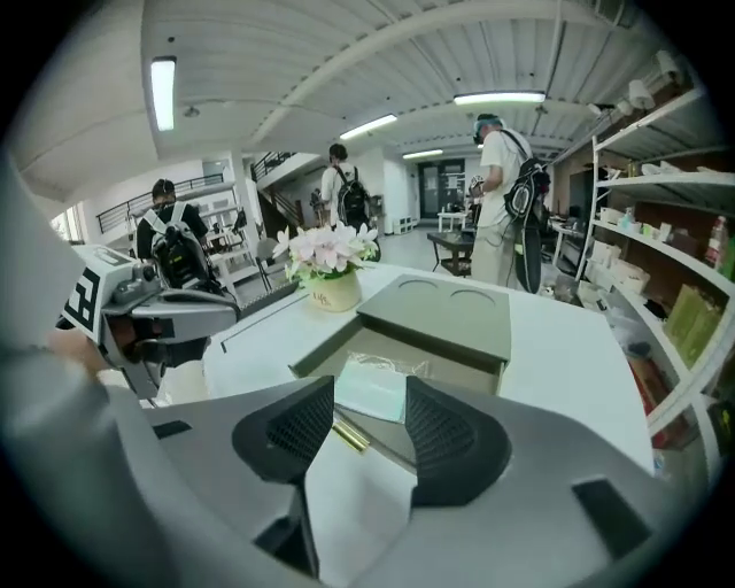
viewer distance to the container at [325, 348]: 25.0 centimetres
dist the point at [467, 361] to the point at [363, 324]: 18.1 centimetres
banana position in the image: banana not found
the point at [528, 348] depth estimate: 22.5 centimetres
